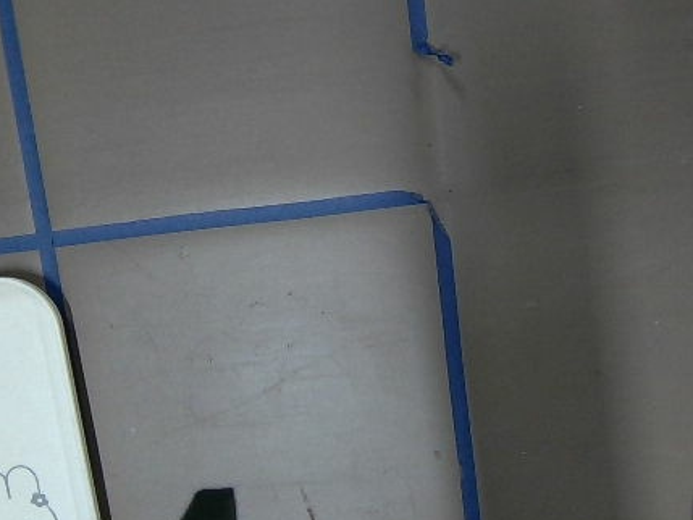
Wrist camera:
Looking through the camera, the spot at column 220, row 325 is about 0.473m away.
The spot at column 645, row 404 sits 0.455m from the camera.
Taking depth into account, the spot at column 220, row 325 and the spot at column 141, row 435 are 0.088m apart.
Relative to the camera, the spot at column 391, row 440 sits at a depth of 0.474m.
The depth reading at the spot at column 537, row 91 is 0.431m.
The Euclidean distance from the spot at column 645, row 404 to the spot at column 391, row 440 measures 0.160m.
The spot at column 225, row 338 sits 0.474m from the camera.
